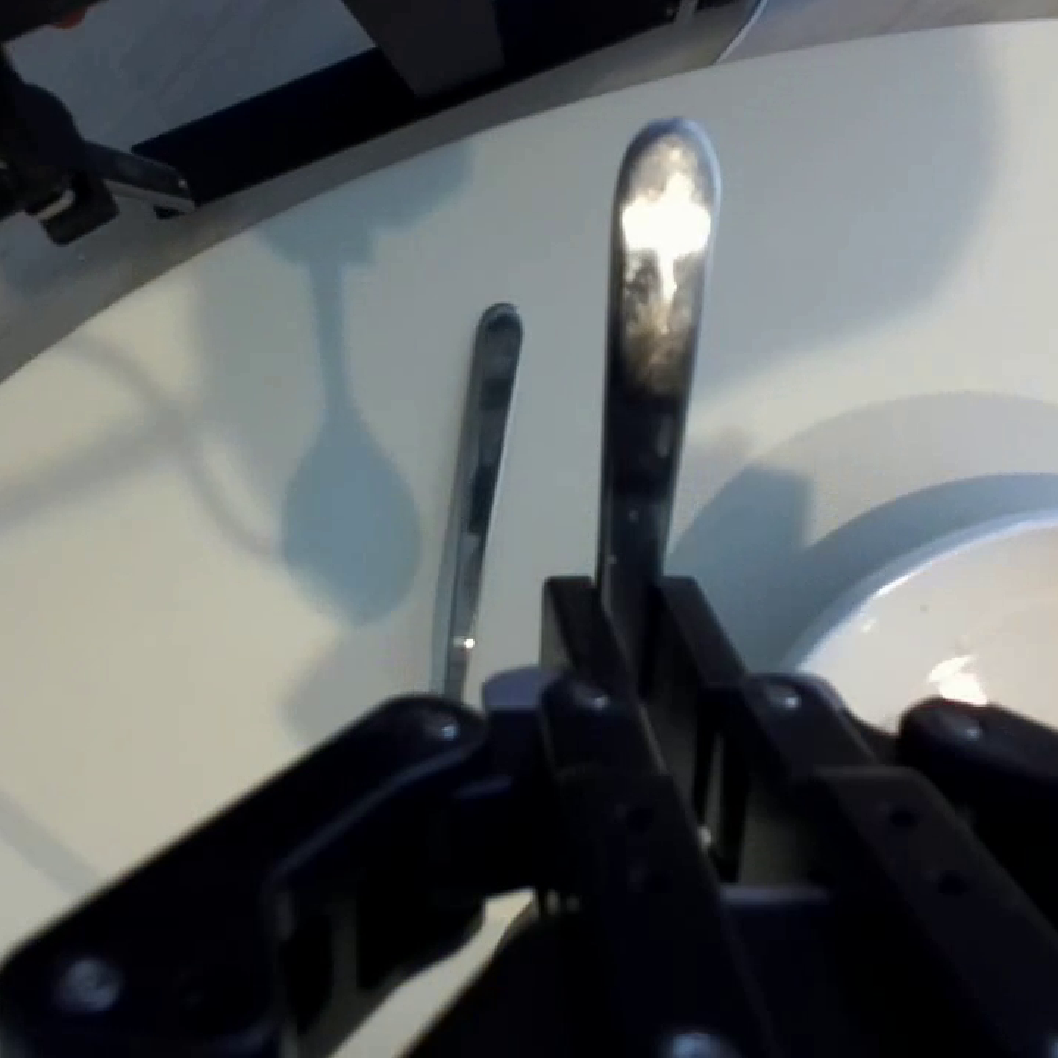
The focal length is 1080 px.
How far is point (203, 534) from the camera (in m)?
0.347
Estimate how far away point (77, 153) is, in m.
0.317
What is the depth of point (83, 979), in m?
0.084
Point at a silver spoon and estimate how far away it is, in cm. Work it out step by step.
Location: (666, 203)
Edge pixels: (606, 388), (688, 398)
Size in pixels = sqrt((688 - 606)^2 + (398 - 388)^2) = 83 px
Real size ≈ 1.1 cm
Depth = focal length * real size / size in pixels = 1080 * 1.1 / 83 = 14.3 cm
